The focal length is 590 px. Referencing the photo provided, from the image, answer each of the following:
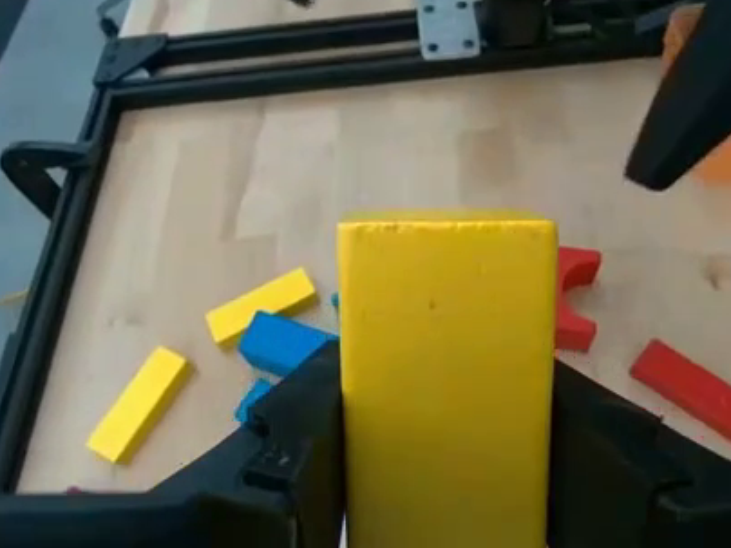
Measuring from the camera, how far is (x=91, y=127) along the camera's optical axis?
20.60 inches

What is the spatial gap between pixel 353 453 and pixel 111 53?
0.588 meters

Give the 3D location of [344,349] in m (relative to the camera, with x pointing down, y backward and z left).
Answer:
(0.010, -0.081, 0.003)

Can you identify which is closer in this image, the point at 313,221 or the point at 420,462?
the point at 420,462

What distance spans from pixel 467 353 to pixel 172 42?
22.67 inches

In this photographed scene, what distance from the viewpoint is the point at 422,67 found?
1.691 feet

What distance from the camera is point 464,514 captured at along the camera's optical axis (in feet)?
0.269

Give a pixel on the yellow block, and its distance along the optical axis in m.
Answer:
[444, 395], 0.079 m

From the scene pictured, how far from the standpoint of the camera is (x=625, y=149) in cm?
45.4

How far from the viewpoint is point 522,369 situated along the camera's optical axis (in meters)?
0.078

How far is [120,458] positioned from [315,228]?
20.7 cm

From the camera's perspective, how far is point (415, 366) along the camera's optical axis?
0.079 meters

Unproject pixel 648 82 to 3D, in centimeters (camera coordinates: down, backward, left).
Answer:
(-16.4, -48.7, -24.2)

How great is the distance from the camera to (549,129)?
0.475 metres

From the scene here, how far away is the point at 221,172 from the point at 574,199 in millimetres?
286

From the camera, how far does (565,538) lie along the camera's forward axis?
82 mm

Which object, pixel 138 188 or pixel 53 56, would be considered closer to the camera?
pixel 138 188

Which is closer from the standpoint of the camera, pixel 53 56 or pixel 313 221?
pixel 313 221
